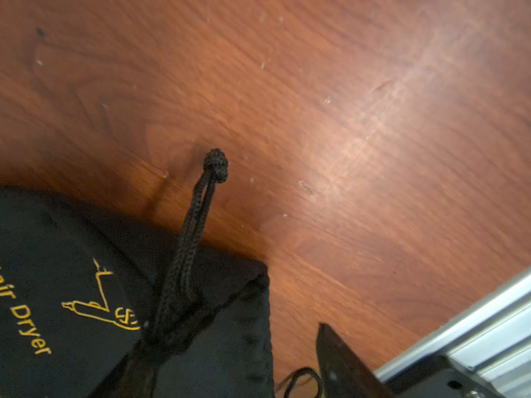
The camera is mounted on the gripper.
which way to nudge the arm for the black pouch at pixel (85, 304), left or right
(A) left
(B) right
A
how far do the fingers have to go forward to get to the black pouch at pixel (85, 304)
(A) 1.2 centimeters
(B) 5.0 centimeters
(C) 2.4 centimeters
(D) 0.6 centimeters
B
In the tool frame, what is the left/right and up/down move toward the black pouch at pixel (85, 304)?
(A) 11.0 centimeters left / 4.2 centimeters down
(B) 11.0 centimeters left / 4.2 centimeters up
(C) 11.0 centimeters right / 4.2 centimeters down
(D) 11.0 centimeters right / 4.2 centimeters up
A
